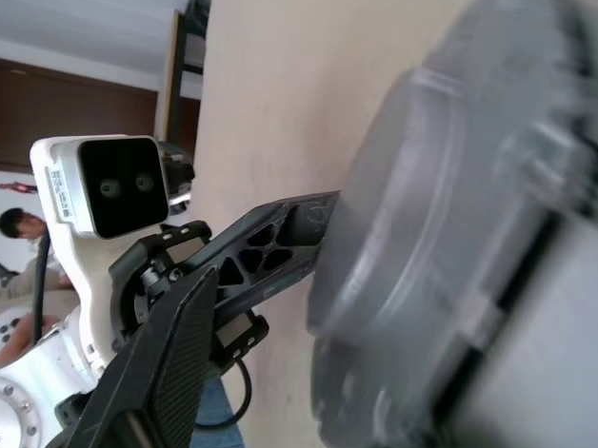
**Question:** How far is the surface at 90,184 away from the surface at 463,268, in centimetres? Tell me briefly.
**Answer:** distance from the surface at 90,184 to the surface at 463,268 is roughly 12.7 centimetres

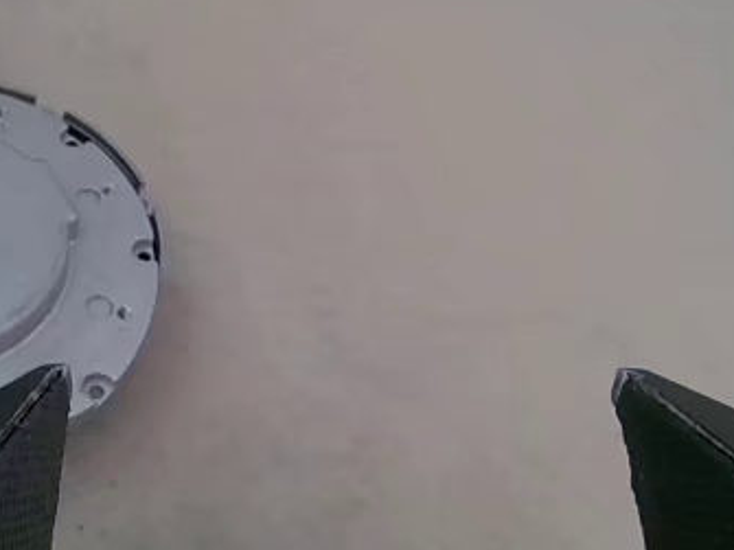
**Question:** How far is the surface at 147,139 away from the surface at 82,537, in centimetres? Tell me briefly.
**Answer:** distance from the surface at 147,139 to the surface at 82,537 is roughly 11.5 centimetres

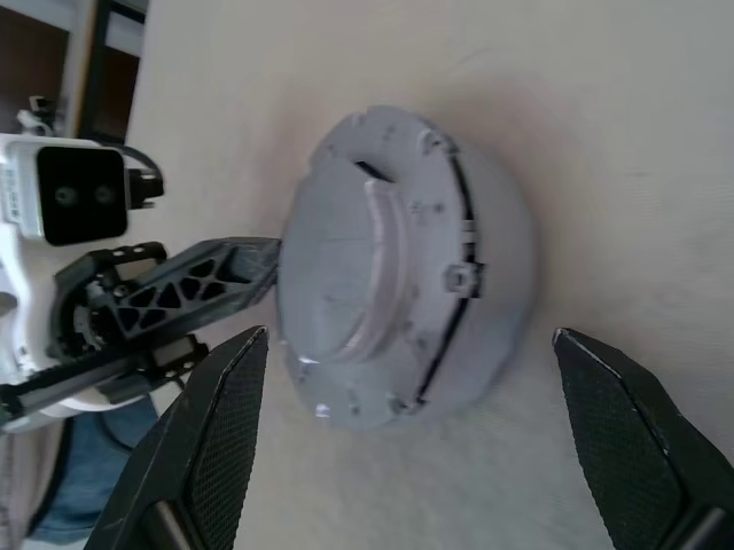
**Question:** How far is the surface at 582,426 away from the housing at 459,288, in centimetres? Tell me briefly.
**Answer:** distance from the surface at 582,426 to the housing at 459,288 is roughly 3.5 centimetres

